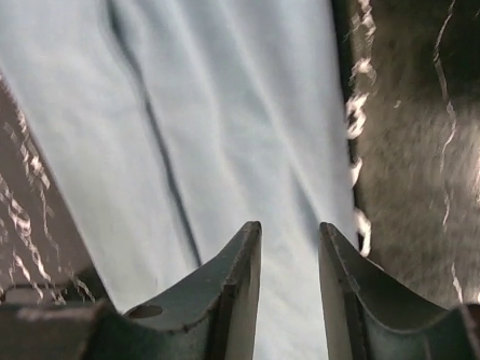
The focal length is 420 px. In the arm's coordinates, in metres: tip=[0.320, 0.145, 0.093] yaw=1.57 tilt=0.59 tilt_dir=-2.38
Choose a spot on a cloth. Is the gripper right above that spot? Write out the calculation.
Cloth: pixel (163, 47)
Where the gripper would land: (358, 146)
Offset right in the image ≈ -0.108 m
Offset up in the image ≈ 0.045 m
Image right, in the arm's axes = (cos(yaw), sin(yaw)) = (cos(1.57), sin(1.57)) = (0.001, 1.000)
Image up, in the arm's axes = (-sin(yaw), cos(yaw)) = (-1.000, 0.001)
Move = offset right × image right + offset up × image up = -0.108 × (0.001, 1.000) + 0.045 × (-1.000, 0.001) = (-0.045, -0.108) m
New position = tip + move = (0.320, 0.145) + (-0.045, -0.108) = (0.275, 0.037) m
Length of the move = √((-0.045)² + (-0.108)²) = 0.117 m
Lined up (within 0.02 m)? 0.117 ≥ 0.02, so no
